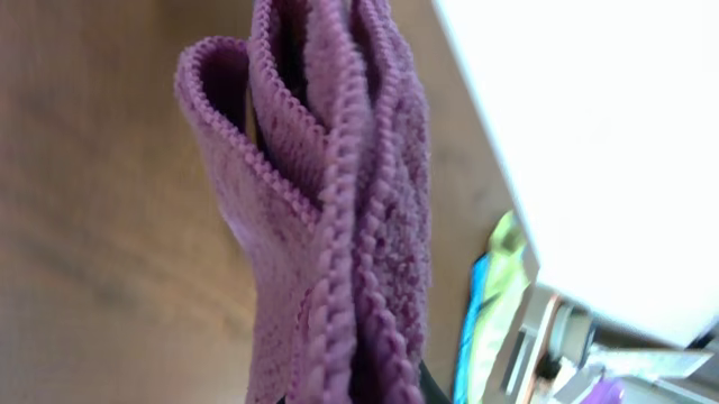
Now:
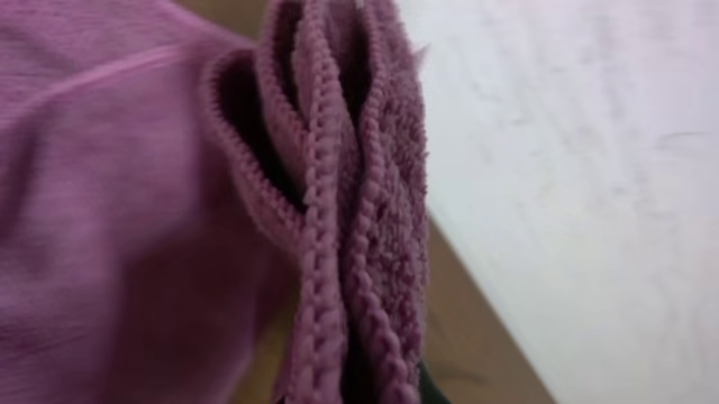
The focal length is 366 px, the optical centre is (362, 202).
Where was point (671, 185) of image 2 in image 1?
out of view
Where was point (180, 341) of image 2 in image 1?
out of view
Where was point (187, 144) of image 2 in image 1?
out of view
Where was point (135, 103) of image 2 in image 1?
out of view
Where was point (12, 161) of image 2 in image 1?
out of view
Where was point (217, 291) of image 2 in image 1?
out of view
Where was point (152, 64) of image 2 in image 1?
out of view
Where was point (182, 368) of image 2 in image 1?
out of view
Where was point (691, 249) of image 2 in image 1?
out of view
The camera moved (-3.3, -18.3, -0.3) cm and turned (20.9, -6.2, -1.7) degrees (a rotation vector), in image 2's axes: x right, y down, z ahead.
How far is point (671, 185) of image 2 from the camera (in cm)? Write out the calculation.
Same point in image 1: out of view, so can't triangulate
Depth by eye ≈ 24.0 cm
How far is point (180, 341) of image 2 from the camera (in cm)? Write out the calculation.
Same point in image 1: out of view, so can't triangulate
Depth by eye ≈ 14.9 cm
